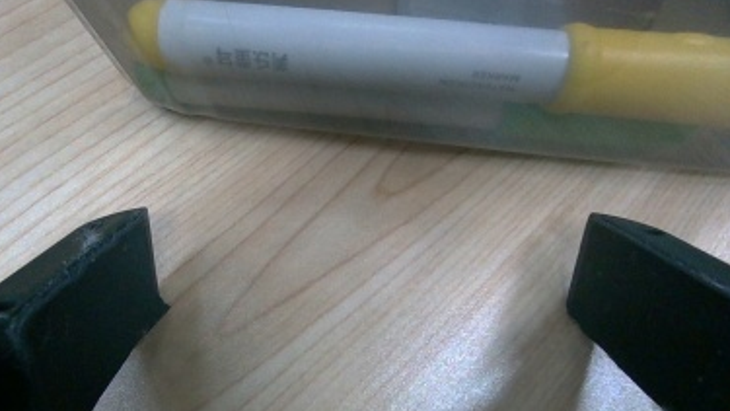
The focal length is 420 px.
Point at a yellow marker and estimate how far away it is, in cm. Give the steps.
Position in the image: (657, 76)
Edges: (430, 93), (435, 21)
Apparent size = sqrt((435 - 430)^2 + (93 - 21)^2) = 72 px
True size: about 1.4 cm
Distance = focal length * true size / apparent size = 420 * 1.4 / 72 = 8.2 cm
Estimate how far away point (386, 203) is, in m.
0.109
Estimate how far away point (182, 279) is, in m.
0.100
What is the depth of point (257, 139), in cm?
11.6
